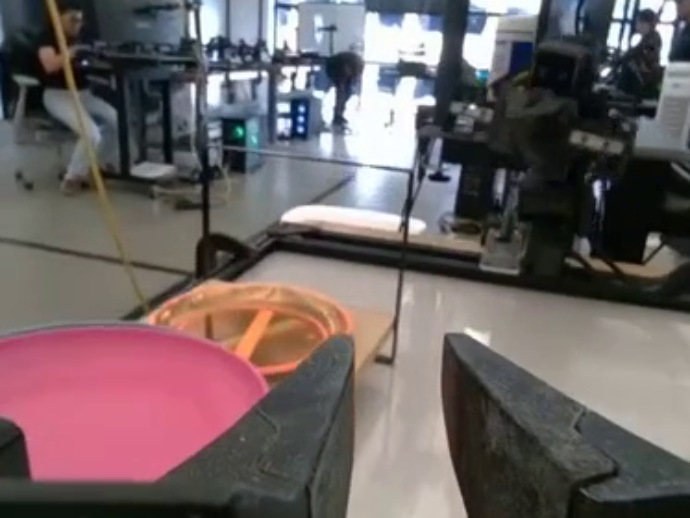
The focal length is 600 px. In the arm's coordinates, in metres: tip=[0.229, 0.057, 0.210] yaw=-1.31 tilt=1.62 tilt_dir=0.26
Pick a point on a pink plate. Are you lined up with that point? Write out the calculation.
Pink plate: pixel (121, 394)
Going straight down, the gripper lands: below the image
Error right in the image ≈ -0.142 m
Error up in the image ≈ 0.224 m
Image right, in the arm's axes = (cos(yaw), sin(yaw)) = (cos(-1.31), sin(-1.31)) = (0.258, -0.966)
Image up, in the arm's axes = (-sin(yaw), cos(yaw)) = (0.966, 0.258)
Move = error right * image right + error up * image up = -0.142 * (0.258, -0.966) + 0.224 * (0.966, 0.258) = (0.180, 0.195) m
New position = tip + move = (0.229, 0.057) + (0.180, 0.195) = (0.409, 0.252) m
Length of the move = sqrt(0.180^2 + 0.195^2) = 0.265 m
Lined up (within 0.02 m)? 0.265 >= 0.02, so no
